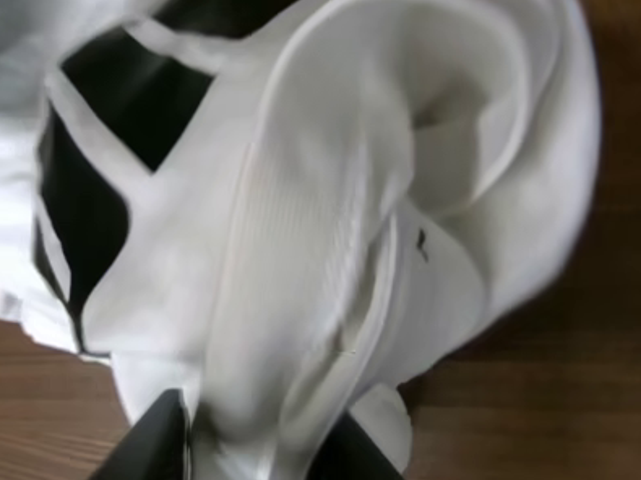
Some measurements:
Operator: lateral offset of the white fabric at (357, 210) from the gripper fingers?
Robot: right by 0.7 in
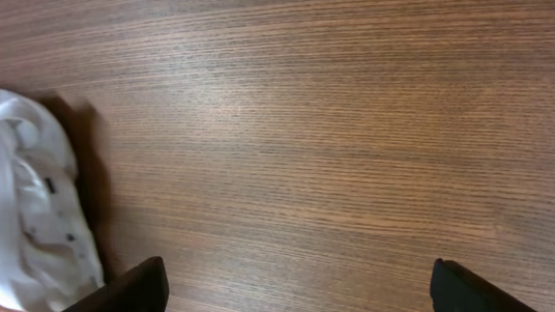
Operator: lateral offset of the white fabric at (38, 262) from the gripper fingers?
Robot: left by 8.4 in
